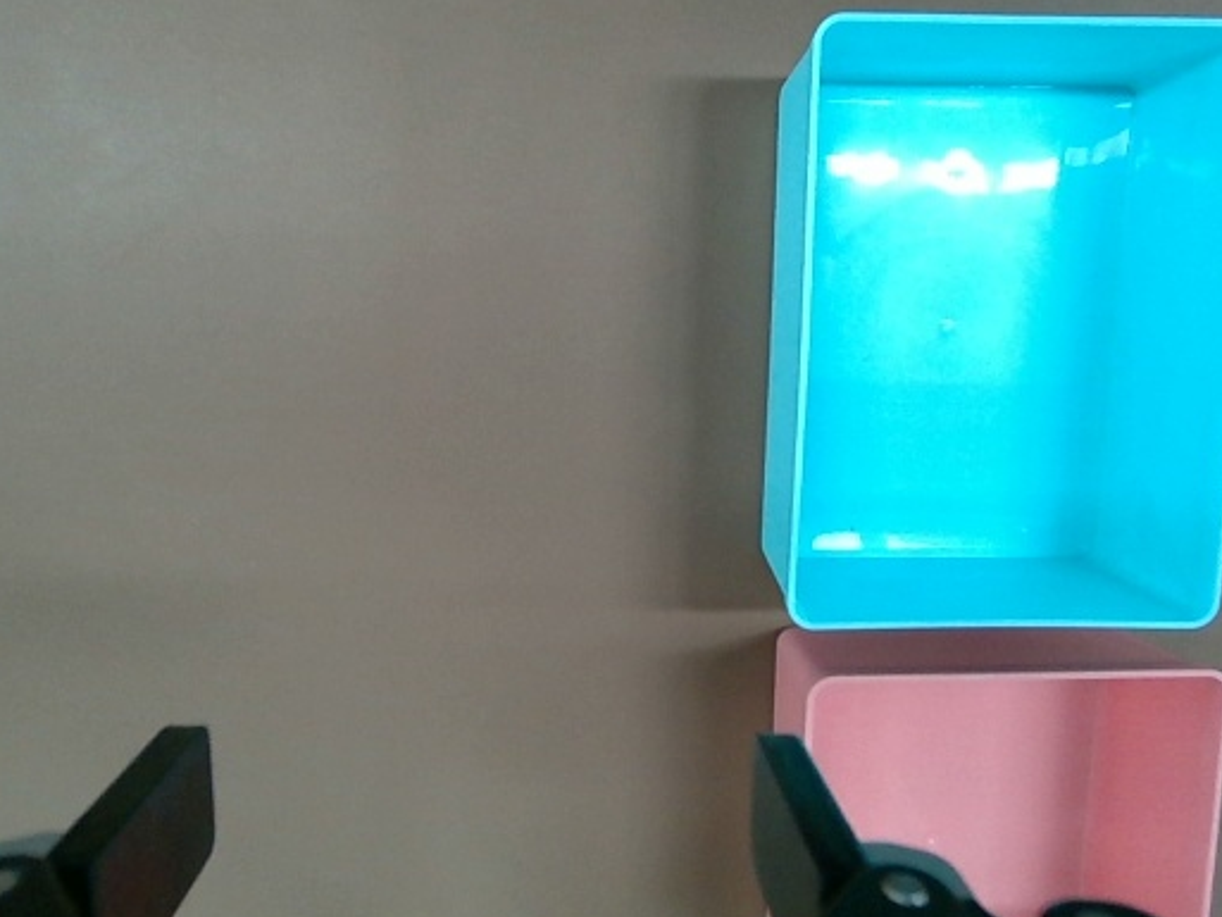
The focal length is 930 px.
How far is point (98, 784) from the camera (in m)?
0.610
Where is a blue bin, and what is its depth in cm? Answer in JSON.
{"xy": [1018, 234], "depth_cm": 57.0}
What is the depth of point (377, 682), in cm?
60.3
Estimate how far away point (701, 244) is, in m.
0.566
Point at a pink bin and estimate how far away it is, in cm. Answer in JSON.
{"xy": [1051, 758], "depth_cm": 61.7}
